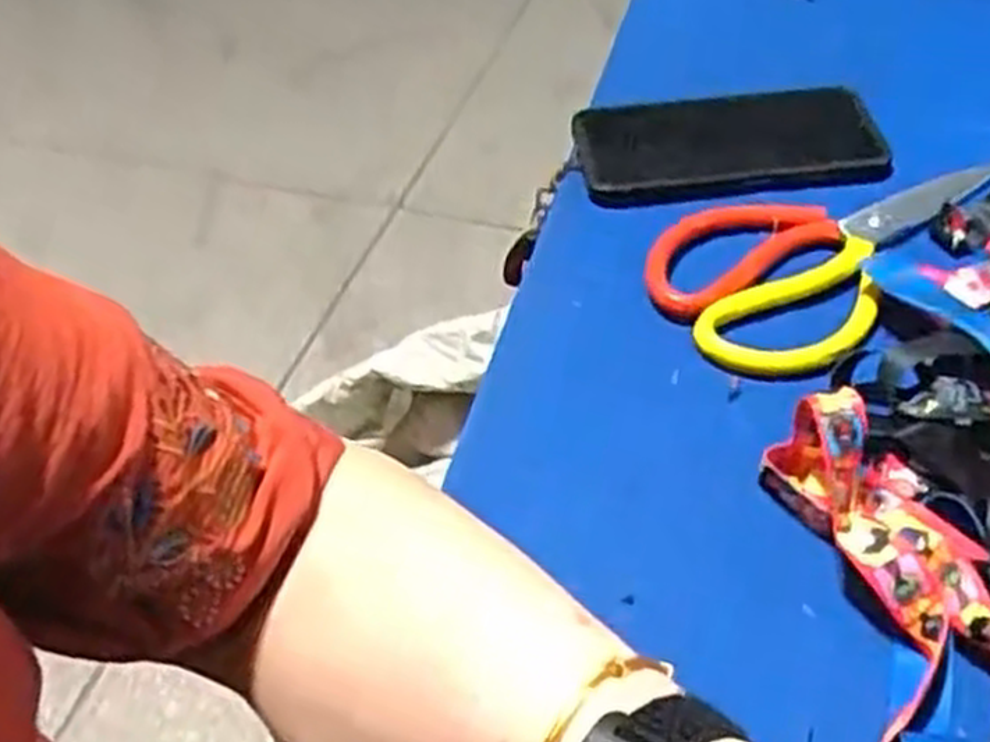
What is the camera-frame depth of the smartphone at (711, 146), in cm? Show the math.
Edge pixels: (573, 163), (884, 136)
Actual size across the view: about 17.4 cm
Size in pixels = sqrt((884 - 573)^2 + (163 - 136)^2) = 312 px
Focal length: about 1100 px
Distance from the camera = focal length * actual size / size in pixels = 1100 * 17.4 / 312 = 61.3 cm
